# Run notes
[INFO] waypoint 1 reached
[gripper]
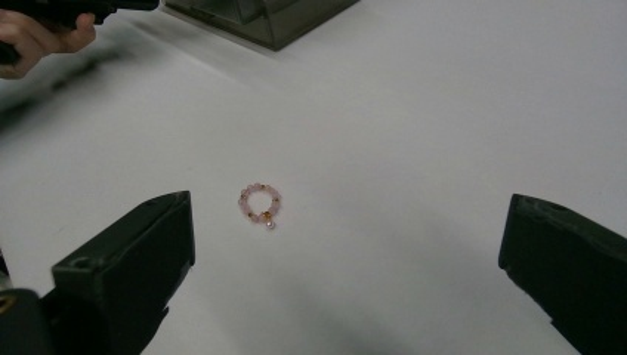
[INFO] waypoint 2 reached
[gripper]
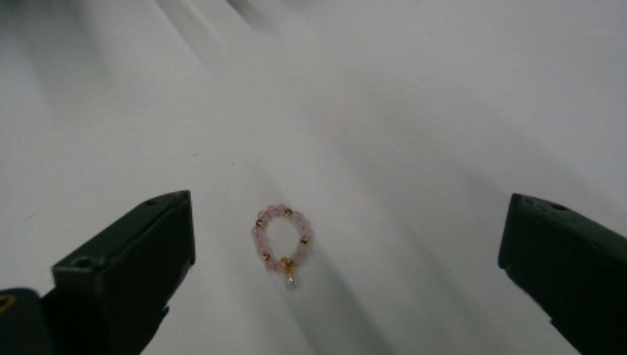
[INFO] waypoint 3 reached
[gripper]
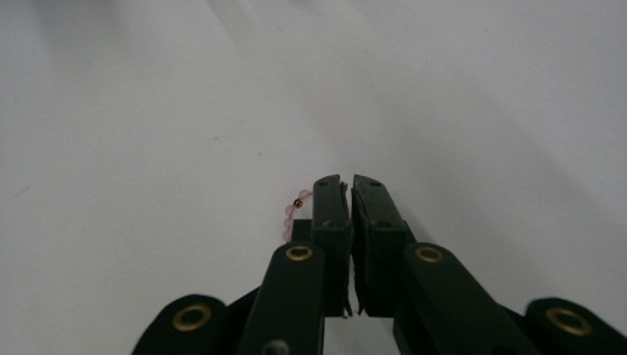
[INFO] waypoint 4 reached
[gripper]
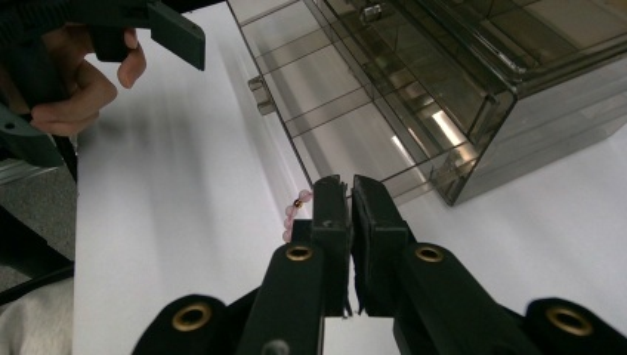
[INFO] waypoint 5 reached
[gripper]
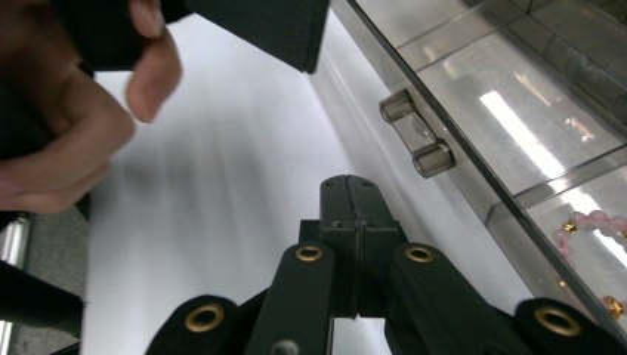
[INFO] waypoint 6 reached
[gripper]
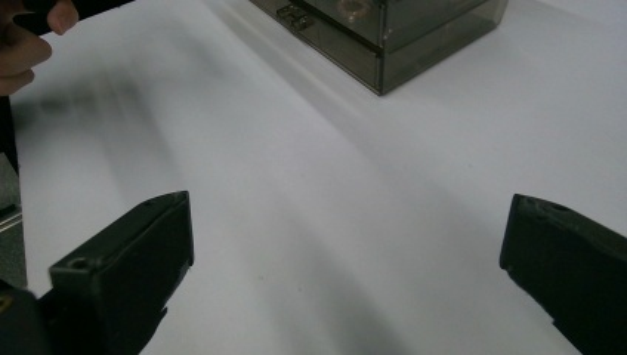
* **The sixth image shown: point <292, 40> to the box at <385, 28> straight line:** 5.1 inches
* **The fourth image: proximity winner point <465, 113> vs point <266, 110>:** Point <465, 113>
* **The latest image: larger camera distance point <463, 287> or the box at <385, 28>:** The box at <385, 28>
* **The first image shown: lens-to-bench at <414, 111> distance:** 9.0 inches
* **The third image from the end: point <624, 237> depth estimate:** 7.7 inches
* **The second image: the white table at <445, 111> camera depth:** 6.1 inches
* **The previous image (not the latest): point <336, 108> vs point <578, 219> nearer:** Point <578, 219>
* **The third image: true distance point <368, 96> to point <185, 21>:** 4.5 inches
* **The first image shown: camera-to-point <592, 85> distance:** 8.6 inches
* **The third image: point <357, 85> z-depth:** 6.0 inches
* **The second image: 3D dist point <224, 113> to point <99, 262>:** 5.2 inches
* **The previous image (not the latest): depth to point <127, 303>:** 6.1 inches
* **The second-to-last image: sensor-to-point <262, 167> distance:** 6.9 inches
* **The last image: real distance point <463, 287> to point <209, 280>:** 5.3 inches
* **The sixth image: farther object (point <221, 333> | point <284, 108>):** Point <284, 108>
